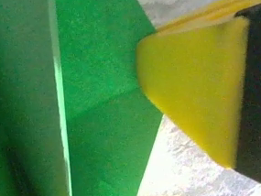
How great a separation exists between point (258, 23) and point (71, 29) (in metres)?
0.066

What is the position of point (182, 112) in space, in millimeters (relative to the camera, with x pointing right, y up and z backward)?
(13, -4, -93)

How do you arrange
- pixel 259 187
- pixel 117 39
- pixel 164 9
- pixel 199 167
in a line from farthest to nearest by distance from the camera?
pixel 259 187
pixel 199 167
pixel 164 9
pixel 117 39

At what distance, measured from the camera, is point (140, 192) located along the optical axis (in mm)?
156

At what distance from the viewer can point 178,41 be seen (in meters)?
0.088

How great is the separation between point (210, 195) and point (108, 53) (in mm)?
95

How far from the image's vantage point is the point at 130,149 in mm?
136

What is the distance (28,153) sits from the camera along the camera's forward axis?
0.343 feet

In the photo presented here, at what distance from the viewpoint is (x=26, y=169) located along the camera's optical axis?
0.110 m

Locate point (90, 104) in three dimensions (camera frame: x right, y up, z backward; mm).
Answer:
(-14, -2, -127)

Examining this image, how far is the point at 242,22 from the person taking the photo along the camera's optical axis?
73 mm

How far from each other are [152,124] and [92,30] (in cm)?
4.2

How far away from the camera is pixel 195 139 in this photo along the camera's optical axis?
0.296ft

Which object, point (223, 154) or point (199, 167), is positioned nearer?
point (223, 154)

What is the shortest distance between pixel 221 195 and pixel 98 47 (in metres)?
0.105

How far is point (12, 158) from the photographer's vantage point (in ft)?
0.377

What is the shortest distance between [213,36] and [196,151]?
101 millimetres

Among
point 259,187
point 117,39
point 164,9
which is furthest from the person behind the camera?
point 259,187

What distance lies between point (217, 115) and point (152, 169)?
8.2 cm

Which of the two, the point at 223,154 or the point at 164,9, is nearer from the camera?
the point at 223,154

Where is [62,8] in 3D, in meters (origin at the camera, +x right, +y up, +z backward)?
(-0.023, 0.030, -0.117)

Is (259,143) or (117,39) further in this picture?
(117,39)

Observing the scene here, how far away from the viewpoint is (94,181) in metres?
0.132
